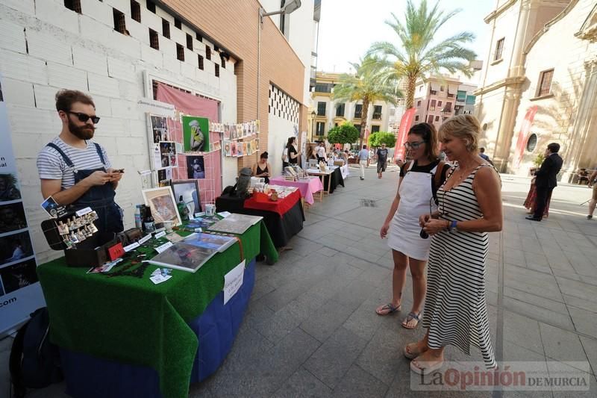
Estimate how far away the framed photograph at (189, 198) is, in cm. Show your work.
Edges: (190, 179), (190, 213)
Actual size: about 33.2 cm
Apparent size = 213 - 179 = 34 px
Focal length: about 250 px
Depth = focal length * actual size / apparent size = 250 * 33.2 / 34 = 244.1 cm
